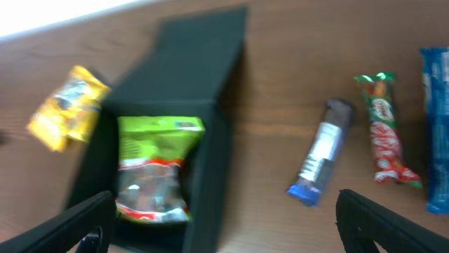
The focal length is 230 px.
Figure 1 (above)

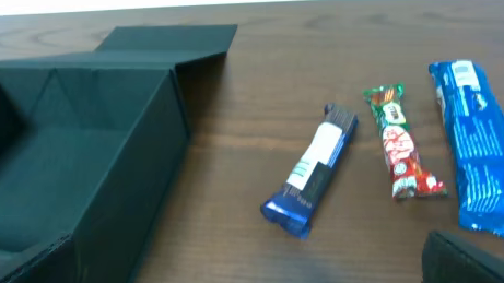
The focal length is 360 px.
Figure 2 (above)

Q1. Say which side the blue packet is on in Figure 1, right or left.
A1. right

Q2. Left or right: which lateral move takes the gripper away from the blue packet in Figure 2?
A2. left

